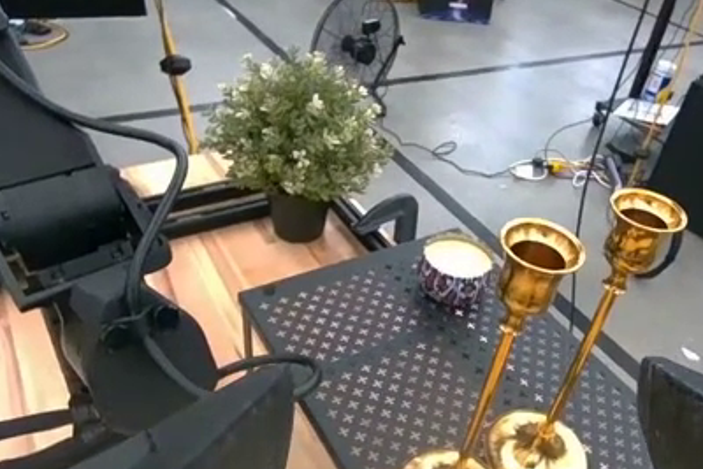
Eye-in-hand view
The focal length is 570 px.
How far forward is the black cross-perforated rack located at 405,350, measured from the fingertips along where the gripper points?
The black cross-perforated rack located at 405,350 is 0.288 metres ahead.
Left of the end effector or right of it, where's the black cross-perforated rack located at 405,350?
The answer is left.
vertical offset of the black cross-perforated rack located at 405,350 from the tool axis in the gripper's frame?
In the tool frame, the vertical correction needed to align with the black cross-perforated rack located at 405,350 is 0.141 metres down.
